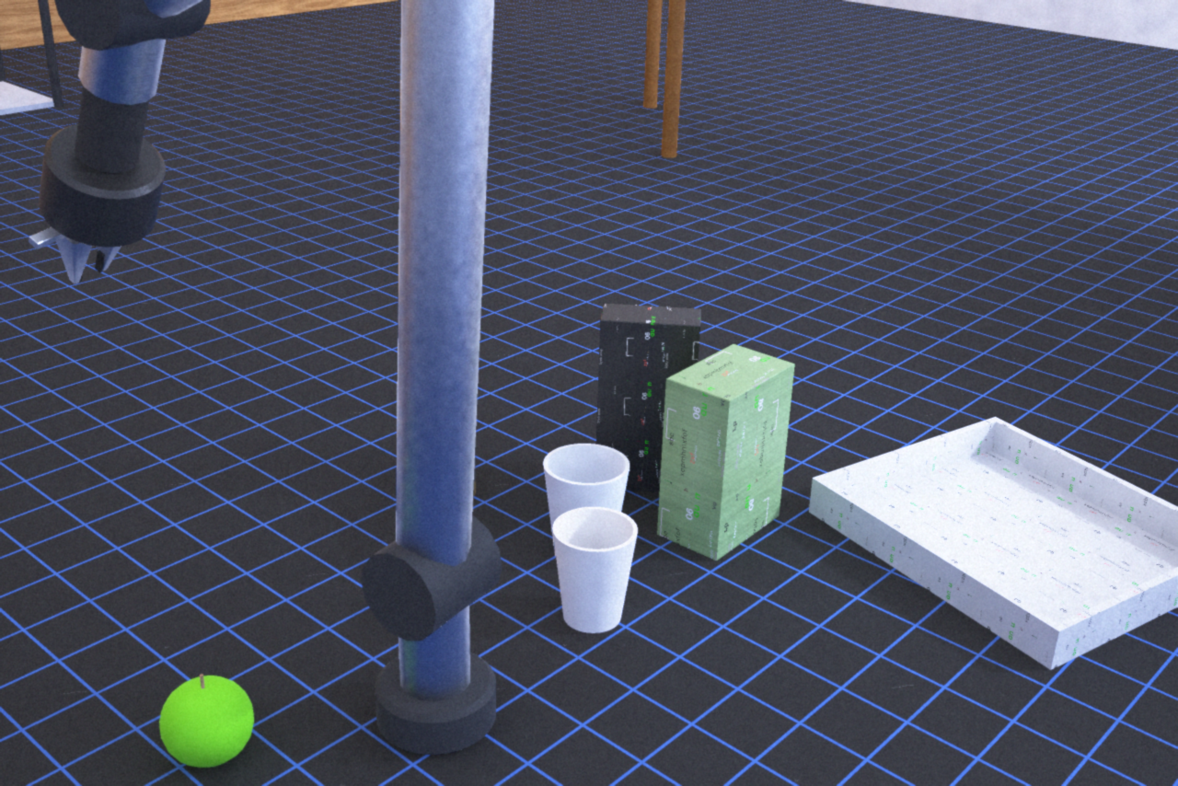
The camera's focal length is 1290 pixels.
In this photo, of the cup at 594,570 and the tray at 1013,536, the more distant one is the tray.
The estimated distance from the cup at 594,570 to the spot at 560,279 is 80.4 cm.
The distance from the camera to the spot at 948,518 comes out to 119.0 cm.
The actual distance between the tray at 1013,536 and the box at 640,381 is close to 36.4 cm.
Measured from the camera, the farther of the spot at 412,355 and the box at 640,381 is the box at 640,381.
The spot at 889,395 sits 143.5 cm from the camera.
Of the spot at 560,279 and the spot at 1003,576, the lower depth value goes to the spot at 1003,576.
